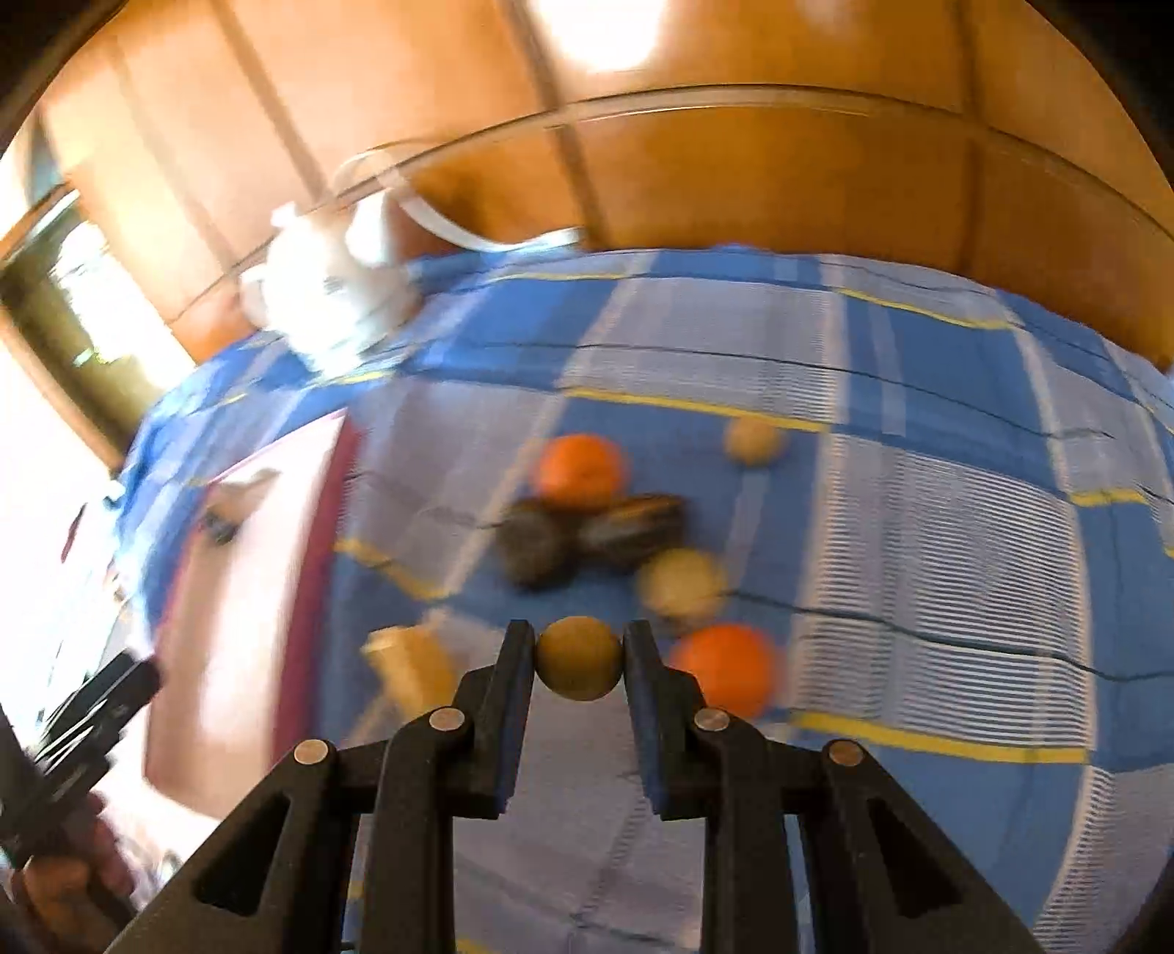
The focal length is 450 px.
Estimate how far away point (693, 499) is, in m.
0.22
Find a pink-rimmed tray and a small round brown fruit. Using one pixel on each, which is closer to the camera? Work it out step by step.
Pink-rimmed tray: pixel (315, 557), depth ≈ 24.3 cm
Small round brown fruit: pixel (578, 659), depth ≈ 11.0 cm
Comparison: 11.0 < 24.3
Closer to the camera: small round brown fruit
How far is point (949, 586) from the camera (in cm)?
15.3
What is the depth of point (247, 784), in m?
0.18
